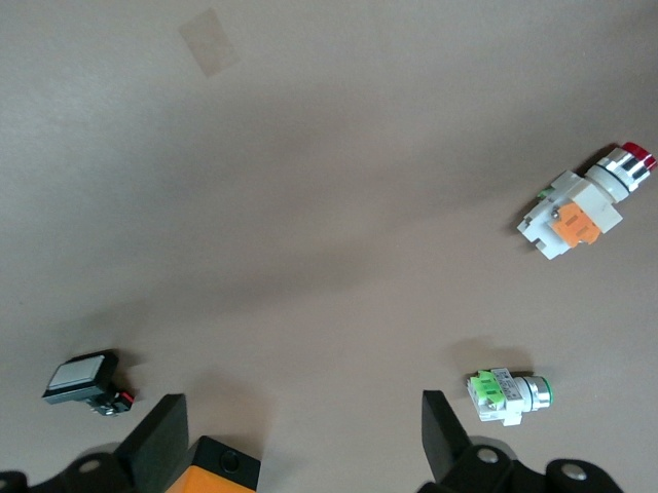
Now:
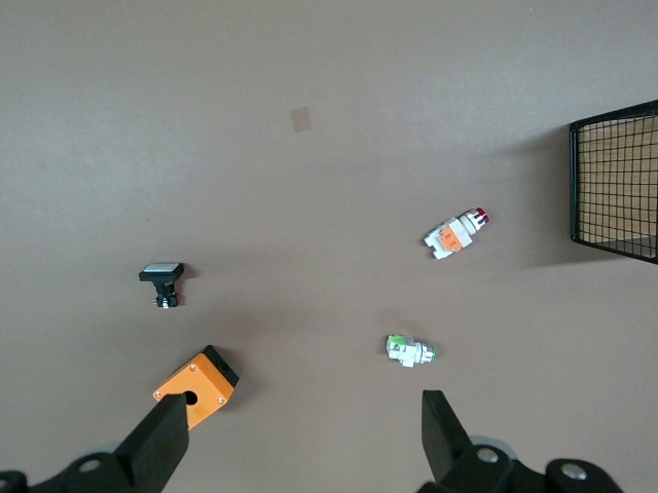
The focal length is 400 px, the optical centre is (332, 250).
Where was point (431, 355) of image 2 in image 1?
[548, 397]
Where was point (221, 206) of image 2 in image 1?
[129, 254]
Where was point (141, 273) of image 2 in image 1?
[46, 395]
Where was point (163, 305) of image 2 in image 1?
[109, 414]
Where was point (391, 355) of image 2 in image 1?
[483, 416]
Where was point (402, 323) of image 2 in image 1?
[489, 352]
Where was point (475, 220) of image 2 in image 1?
[626, 173]
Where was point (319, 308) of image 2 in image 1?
[349, 362]
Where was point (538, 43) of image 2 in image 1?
out of view
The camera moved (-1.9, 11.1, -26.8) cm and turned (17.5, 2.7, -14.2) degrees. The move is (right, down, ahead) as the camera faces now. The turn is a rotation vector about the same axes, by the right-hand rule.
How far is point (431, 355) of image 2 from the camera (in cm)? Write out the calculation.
In image 1: (548, 397)
Lens distortion: small
With the camera's turn undone = (548, 397) rotated by (-17.5, -2.7, 14.2) degrees = (499, 612)
Parallax in y = 612 − 355 = 257 px
Pixels from centre = 612 − 250 = 362 px
Depth = (focal length × move down − pixels from centre × move ahead) / parallax = (400 × 11.1 − 362 × (-26.8)) / 257 = (4440 − (-9701.6)) / 257 = 14141.6 / 257 = 55.0 cm
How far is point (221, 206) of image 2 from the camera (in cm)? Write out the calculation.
In image 1: (129, 254)
Lens distortion: small
With the camera's turn undone = (129, 254) rotated by (-17.5, -2.7, 14.2) degrees = (88, 324)
Parallax in x = 88 − 221 = -133 px
Pixels from centre = 88 − 332 = -244 px
Depth = (focal length × move right − pixels from centre × move ahead) / parallax = (400 × (-1.9) − (-244) × (-26.8)) / (-133) = (-760 − 6539.2) / (-133) = -7299.2 / (-133) = 54.9 cm
